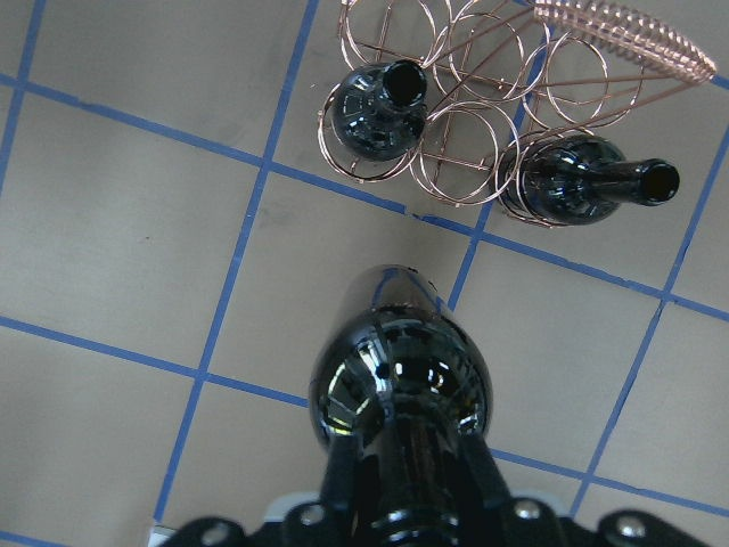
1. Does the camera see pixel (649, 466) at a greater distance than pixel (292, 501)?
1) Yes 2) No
1
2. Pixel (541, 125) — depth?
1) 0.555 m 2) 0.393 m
1
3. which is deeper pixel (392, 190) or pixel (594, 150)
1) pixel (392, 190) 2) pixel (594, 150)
1
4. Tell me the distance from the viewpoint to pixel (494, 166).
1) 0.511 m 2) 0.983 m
1
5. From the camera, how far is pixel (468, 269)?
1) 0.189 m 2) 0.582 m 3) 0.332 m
2
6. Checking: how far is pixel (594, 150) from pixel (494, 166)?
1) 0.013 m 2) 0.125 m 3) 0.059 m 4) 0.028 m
2
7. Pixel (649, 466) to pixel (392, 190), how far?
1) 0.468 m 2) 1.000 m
1
